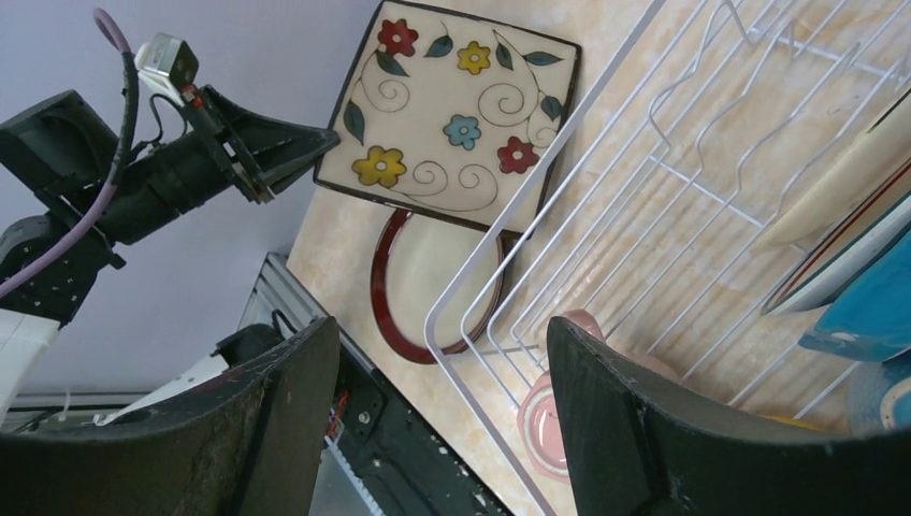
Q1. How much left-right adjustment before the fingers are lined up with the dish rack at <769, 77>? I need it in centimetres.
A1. 23.7 cm to the right.

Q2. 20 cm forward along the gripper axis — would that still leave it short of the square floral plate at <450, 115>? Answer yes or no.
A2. Yes.

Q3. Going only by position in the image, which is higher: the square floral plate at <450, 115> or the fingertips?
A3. The square floral plate at <450, 115>.

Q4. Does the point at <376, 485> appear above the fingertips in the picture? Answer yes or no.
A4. No.

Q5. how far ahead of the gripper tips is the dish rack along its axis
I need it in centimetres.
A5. 24.2 cm.

